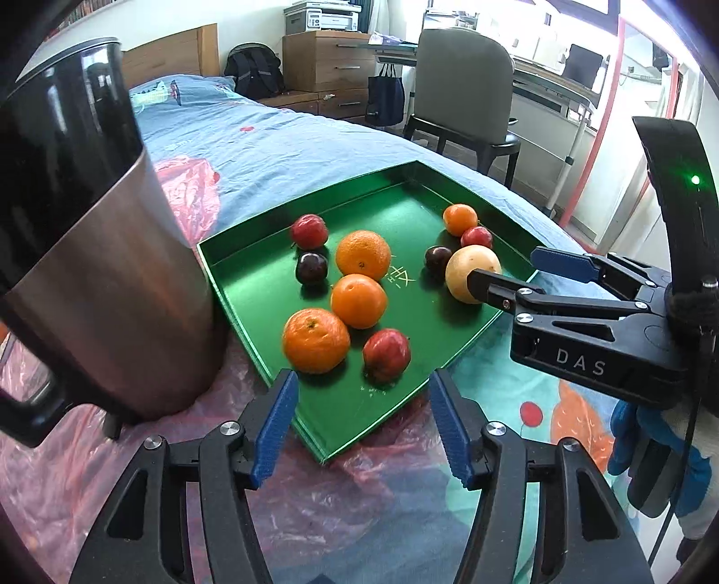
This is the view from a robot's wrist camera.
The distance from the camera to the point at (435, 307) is 23.3 centimeters.
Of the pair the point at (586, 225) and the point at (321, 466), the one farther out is the point at (586, 225).
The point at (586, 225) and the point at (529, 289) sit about 185.9 centimeters from each other.
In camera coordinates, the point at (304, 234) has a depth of 24.5 centimeters.
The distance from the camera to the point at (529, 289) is 11.8 centimeters.
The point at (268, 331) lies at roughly 21.1 centimeters from the camera.
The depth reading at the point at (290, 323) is 17.8 centimeters.
